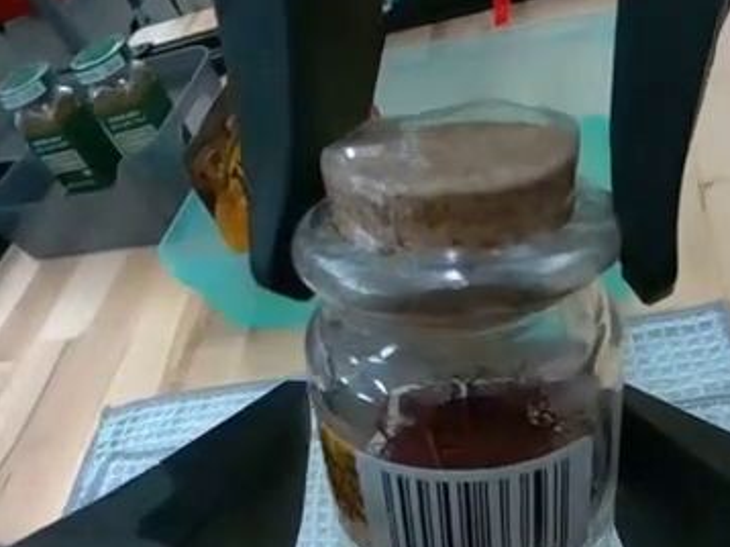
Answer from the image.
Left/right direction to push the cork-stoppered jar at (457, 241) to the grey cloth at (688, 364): right.
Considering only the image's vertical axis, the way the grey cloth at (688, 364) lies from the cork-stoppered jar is down.
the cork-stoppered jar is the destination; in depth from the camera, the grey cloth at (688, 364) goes closer
